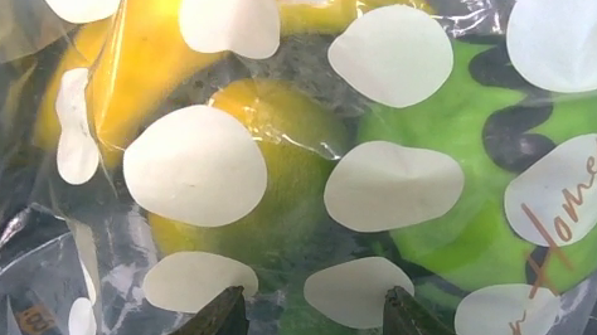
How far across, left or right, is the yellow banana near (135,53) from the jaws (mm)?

Left: 40mm.

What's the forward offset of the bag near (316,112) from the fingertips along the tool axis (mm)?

19mm.

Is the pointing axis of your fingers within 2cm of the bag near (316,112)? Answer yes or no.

No.

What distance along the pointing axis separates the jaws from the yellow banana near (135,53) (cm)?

2.9cm.

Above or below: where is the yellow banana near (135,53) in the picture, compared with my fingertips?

Above.

